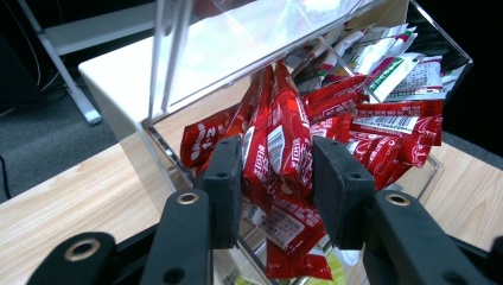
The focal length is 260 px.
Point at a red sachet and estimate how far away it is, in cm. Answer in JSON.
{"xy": [288, 135], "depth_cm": 10.0}
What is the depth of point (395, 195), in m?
0.069
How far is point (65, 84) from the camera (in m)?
1.609
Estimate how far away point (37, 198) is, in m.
0.360
